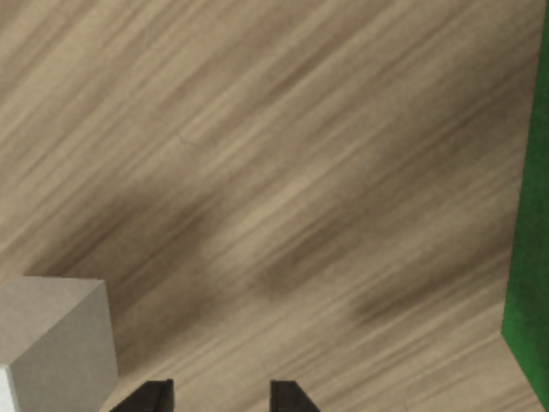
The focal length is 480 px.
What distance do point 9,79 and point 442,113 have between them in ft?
0.385

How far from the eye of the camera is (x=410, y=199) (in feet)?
0.423

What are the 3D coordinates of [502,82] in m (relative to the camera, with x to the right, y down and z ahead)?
(0.055, -0.030, 0.118)

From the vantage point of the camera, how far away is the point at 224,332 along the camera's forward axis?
14.9cm

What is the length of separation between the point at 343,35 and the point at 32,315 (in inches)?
4.27

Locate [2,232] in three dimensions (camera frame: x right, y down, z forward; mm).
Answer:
(-85, 8, 150)

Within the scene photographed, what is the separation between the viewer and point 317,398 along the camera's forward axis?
15.1 centimetres

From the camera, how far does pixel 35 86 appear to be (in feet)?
0.443

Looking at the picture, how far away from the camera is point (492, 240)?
129 mm

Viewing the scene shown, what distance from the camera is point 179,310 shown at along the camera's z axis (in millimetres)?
149

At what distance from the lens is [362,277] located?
13.7cm

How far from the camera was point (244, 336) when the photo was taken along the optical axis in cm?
14.8
